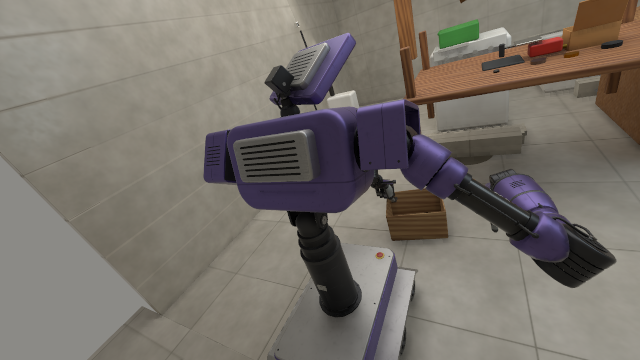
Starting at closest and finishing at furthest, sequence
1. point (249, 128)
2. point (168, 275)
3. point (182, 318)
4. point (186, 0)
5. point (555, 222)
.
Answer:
1. point (555, 222)
2. point (249, 128)
3. point (182, 318)
4. point (168, 275)
5. point (186, 0)

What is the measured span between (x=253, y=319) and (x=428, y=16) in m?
4.461

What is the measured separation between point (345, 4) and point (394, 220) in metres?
4.014

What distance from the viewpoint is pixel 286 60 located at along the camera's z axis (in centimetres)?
313.2

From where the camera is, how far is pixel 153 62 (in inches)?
71.88

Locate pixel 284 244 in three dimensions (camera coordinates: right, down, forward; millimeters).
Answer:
(-293, 532, 2093)

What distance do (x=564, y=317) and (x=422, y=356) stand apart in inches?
24.70

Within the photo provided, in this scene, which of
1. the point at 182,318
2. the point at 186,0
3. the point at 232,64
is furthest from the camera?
the point at 232,64

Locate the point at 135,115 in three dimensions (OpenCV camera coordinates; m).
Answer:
(-1.252, -0.438, 1.721)

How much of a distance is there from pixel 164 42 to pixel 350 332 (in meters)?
2.261

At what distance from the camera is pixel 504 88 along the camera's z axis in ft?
4.532

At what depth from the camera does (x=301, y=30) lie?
11.233 feet

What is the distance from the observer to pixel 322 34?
12.806ft

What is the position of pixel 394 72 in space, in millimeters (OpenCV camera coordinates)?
(1294, -1868, 4406)

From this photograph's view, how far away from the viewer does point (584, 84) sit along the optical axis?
257.2cm

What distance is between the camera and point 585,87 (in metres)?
2.581

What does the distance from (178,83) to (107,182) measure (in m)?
0.892

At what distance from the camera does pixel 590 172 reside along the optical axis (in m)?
1.736

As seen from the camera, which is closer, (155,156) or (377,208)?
(155,156)

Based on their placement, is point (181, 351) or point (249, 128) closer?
point (249, 128)

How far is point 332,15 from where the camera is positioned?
4200 mm

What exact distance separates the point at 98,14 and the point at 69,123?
712 millimetres

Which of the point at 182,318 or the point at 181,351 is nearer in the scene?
the point at 181,351
